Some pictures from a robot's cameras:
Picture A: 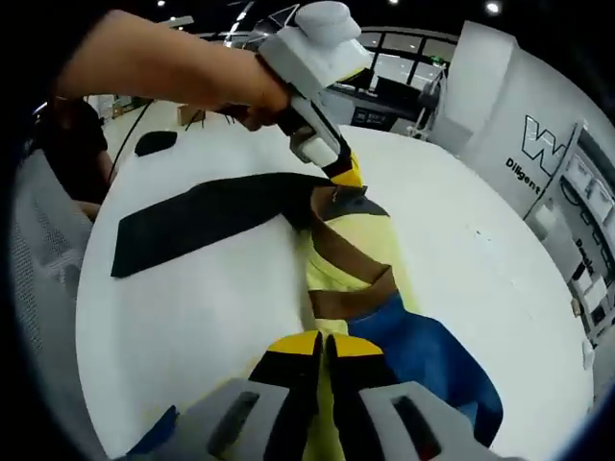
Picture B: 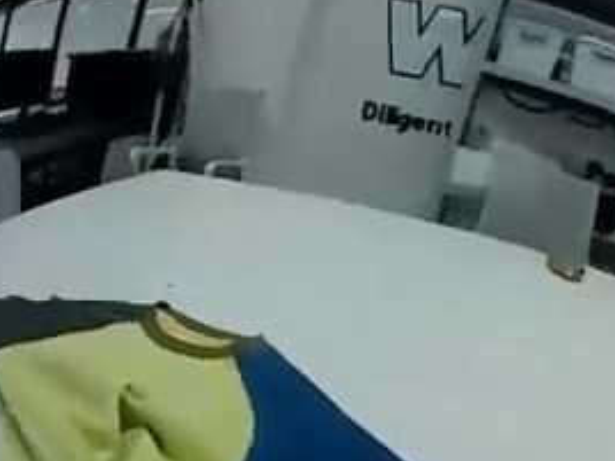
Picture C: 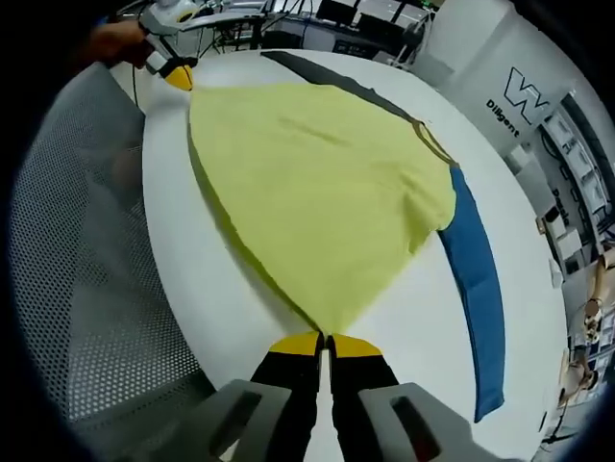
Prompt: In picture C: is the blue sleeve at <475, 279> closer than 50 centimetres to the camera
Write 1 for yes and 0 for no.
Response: 1

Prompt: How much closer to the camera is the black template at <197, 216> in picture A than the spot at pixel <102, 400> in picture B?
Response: 12.7 centimetres

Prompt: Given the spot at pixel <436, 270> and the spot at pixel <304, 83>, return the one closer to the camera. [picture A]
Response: the spot at pixel <304, 83>

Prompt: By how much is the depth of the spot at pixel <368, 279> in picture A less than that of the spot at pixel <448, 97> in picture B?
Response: 236.5 centimetres

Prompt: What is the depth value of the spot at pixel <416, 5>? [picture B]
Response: 247.0 centimetres

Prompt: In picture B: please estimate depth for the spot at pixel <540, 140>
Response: 238.1 centimetres

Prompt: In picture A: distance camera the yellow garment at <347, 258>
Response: 14.8 centimetres

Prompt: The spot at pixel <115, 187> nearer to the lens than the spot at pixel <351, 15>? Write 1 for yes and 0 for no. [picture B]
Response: 1

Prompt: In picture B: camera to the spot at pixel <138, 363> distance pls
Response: 39.4 centimetres

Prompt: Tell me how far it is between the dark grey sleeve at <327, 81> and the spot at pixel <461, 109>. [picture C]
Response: 247.6 centimetres

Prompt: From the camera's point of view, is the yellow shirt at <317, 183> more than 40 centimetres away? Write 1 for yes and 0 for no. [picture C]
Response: 0

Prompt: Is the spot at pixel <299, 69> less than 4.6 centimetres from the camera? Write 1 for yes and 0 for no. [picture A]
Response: 0

